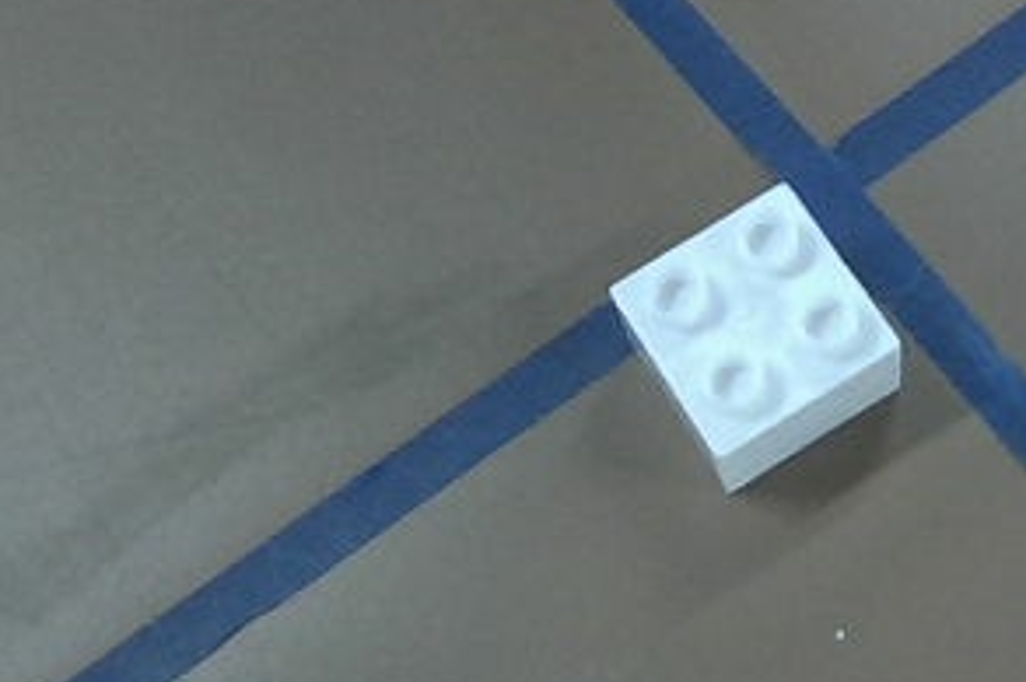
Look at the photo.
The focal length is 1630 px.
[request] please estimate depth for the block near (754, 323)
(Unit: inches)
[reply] The block near (754, 323) sits about 9.4 inches away.
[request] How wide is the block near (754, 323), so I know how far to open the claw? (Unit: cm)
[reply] It's about 3.2 centimeters across.
